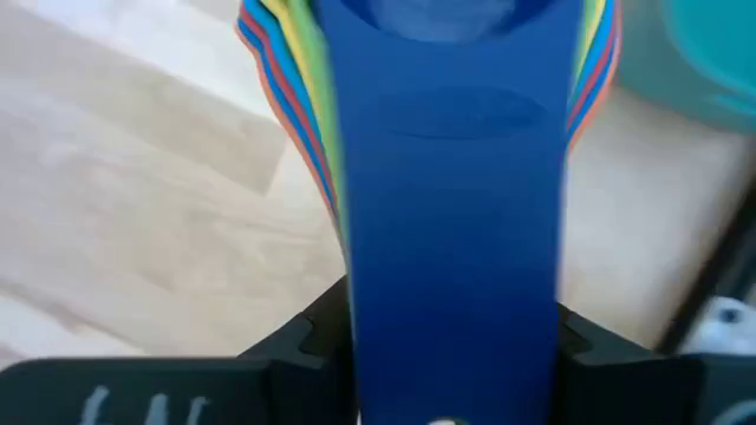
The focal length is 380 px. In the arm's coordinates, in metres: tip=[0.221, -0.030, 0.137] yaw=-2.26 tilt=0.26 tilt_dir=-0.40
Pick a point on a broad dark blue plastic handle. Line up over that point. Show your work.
Broad dark blue plastic handle: pixel (449, 188)
Where the gripper would land: (416, 280)
Offset right in the image ≈ 0.004 m
Offset up in the image ≈ 0.028 m
Image right, in the arm's axes = (cos(yaw), sin(yaw)) = (cos(-2.26), sin(-2.26)) = (-0.636, -0.772)
Image up, in the arm's axes = (-sin(yaw), cos(yaw)) = (0.772, -0.636)
Move = offset right · image right + offset up · image up = 0.004 · (-0.636, -0.772) + 0.028 · (0.772, -0.636) = (0.019, -0.021) m
Goal = tip + move = (0.221, -0.030) + (0.019, -0.021) = (0.240, -0.051) m
Distance to move = √(0.019² + (-0.021)²) = 0.028 m
Already lined up (within 0.02 m)? 0.028 ≥ 0.02, so no
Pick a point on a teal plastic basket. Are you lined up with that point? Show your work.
Teal plastic basket: pixel (698, 59)
Where the gripper would land: (416, 280)
Offset right in the image ≈ 0.124 m
Offset up in the image ≈ 0.081 m
Image right, in the arm's axes = (cos(yaw), sin(yaw)) = (cos(-2.26), sin(-2.26)) = (-0.636, -0.772)
Image up, in the arm's axes = (-sin(yaw), cos(yaw)) = (0.772, -0.636)
Move = offset right · image right + offset up · image up = 0.124 · (-0.636, -0.772) + 0.081 · (0.772, -0.636) = (-0.016, -0.147) m
Goal = tip + move = (0.221, -0.030) + (-0.016, -0.147) = (0.205, -0.177) m
Distance to move = √((-0.016)² + (-0.147)²) = 0.148 m
Lined up (within 0.02 m)? 0.148 ≥ 0.02, so no
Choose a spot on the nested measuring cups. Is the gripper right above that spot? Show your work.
Nested measuring cups: pixel (449, 154)
Where the gripper would land: (416, 280)
Offset right in the image ≈ 0.003 m
Offset up in the image ≈ 0.034 m
Image right, in the arm's axes = (cos(yaw), sin(yaw)) = (cos(-2.26), sin(-2.26)) = (-0.636, -0.772)
Image up, in the arm's axes = (-sin(yaw), cos(yaw)) = (0.772, -0.636)
Move = offset right · image right + offset up · image up = 0.003 · (-0.636, -0.772) + 0.034 · (0.772, -0.636) = (0.024, -0.024) m
Goal = tip + move = (0.221, -0.030) + (0.024, -0.024) = (0.245, -0.054) m
Distance to move = √(0.024² + (-0.024)²) = 0.034 m
Lined up (within 0.02 m)? 0.034 ≥ 0.02, so no
